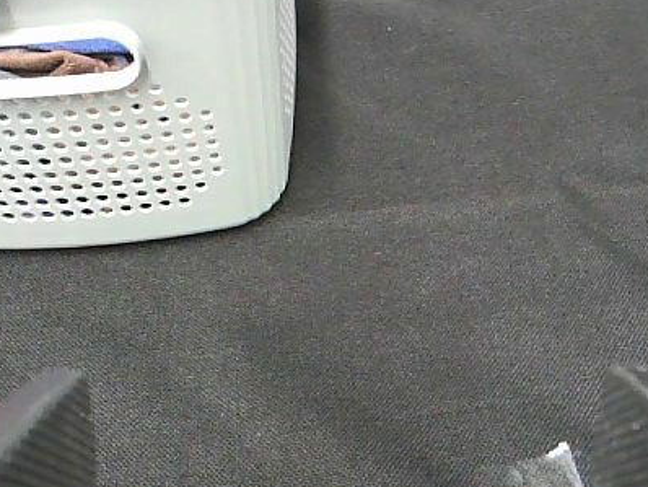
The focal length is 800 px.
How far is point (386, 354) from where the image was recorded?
1.363 ft

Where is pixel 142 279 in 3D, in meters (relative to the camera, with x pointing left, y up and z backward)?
(0.101, -0.020, -0.452)

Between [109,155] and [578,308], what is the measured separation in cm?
25.7

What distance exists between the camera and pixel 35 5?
0.323 meters

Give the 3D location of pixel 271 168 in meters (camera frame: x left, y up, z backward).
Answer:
(0.030, 0.042, -0.449)

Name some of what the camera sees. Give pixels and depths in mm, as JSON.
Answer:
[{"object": "grey perforated basket", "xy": [72, 171], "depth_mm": 412}, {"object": "black table cloth", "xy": [559, 186], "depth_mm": 483}]

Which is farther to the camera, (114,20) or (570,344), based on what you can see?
(570,344)

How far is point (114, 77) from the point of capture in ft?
1.180

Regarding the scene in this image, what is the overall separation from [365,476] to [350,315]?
0.089 meters

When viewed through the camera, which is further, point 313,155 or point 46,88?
point 313,155

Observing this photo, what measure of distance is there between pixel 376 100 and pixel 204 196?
0.160m

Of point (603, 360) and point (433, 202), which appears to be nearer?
point (603, 360)

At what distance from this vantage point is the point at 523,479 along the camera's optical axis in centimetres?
37.1

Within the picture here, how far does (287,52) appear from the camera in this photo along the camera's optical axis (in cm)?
45.8

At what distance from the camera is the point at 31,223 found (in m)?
0.438

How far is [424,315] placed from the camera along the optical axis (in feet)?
1.409

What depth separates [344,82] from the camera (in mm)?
551

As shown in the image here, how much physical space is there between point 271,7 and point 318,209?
14.3 cm
